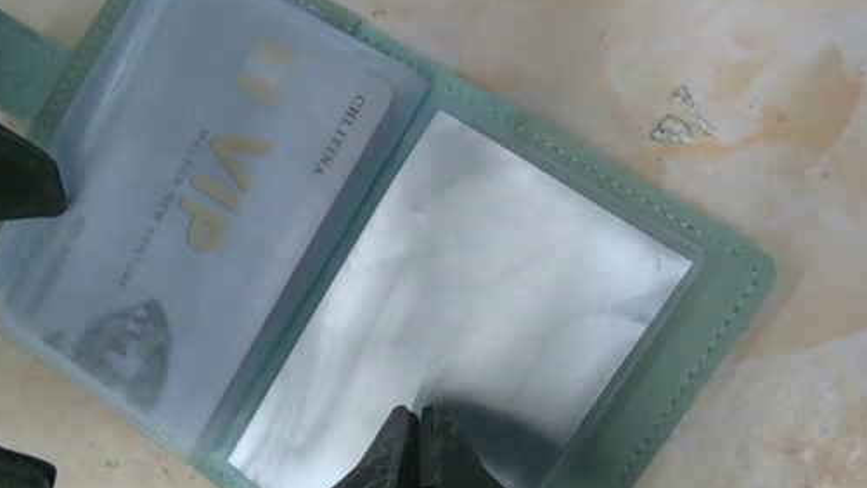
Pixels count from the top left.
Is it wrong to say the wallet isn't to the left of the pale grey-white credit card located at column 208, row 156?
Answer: No.
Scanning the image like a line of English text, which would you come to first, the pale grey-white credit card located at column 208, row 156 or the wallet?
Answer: The pale grey-white credit card.
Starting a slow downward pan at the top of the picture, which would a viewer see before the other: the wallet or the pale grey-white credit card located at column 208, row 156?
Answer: The pale grey-white credit card.
